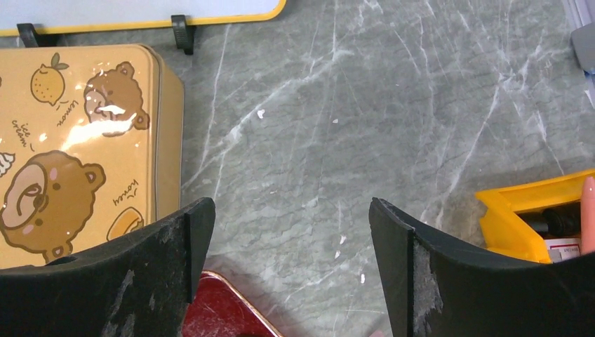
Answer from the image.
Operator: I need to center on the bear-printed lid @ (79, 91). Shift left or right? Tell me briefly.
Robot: Relative to my fingers, the bear-printed lid @ (79, 91) is on my left.
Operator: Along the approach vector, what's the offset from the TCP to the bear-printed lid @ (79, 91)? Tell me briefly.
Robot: The approach depth from the fingertips to the bear-printed lid @ (79, 91) is about 125mm.
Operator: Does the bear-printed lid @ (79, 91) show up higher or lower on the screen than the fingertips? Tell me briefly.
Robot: The bear-printed lid @ (79, 91) is higher in the picture.
